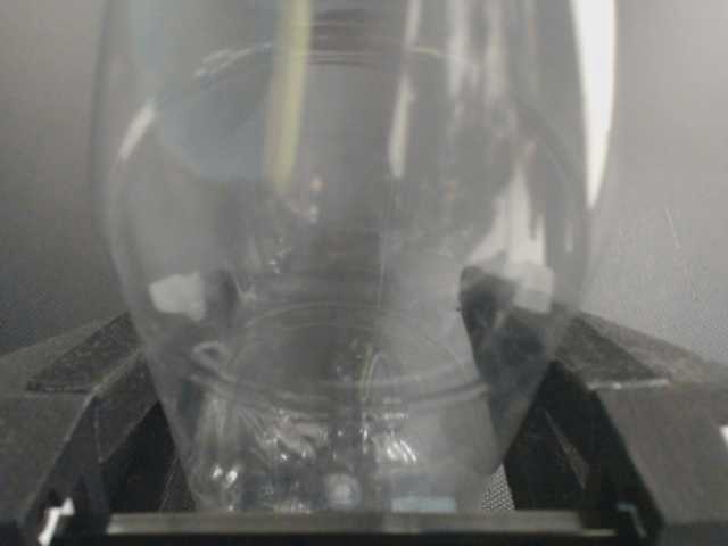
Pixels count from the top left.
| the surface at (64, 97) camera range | 6.1 inches |
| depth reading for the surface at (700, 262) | 5.8 inches |
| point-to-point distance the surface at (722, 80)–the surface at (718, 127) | 0.5 inches |
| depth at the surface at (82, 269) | 5.5 inches |
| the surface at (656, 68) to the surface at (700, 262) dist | 1.9 inches |
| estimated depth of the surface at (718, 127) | 6.2 inches |
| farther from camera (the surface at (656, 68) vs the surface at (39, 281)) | The surface at (656, 68) |
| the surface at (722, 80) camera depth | 6.4 inches |
